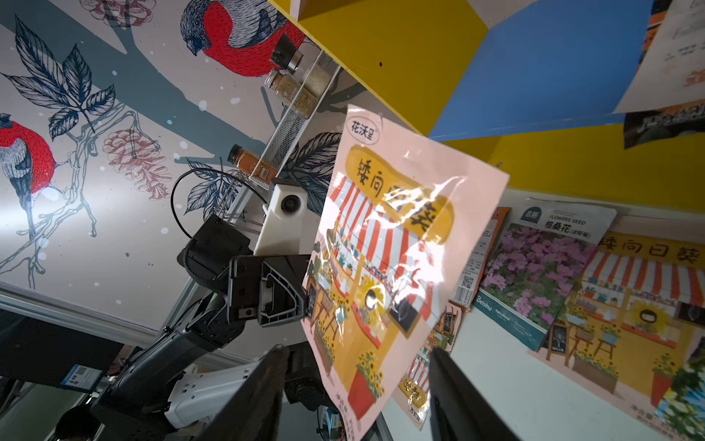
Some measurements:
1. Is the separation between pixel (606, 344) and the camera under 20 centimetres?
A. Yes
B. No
B
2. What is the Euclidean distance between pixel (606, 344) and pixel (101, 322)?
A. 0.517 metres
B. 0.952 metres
B
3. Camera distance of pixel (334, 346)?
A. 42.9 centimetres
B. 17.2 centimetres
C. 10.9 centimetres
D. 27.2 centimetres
B
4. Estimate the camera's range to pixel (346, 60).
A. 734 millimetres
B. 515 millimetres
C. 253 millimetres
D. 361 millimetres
D
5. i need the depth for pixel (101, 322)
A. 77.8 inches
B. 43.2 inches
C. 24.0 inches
C
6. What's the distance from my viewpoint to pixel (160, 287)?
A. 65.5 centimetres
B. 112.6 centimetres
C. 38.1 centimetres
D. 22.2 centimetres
A
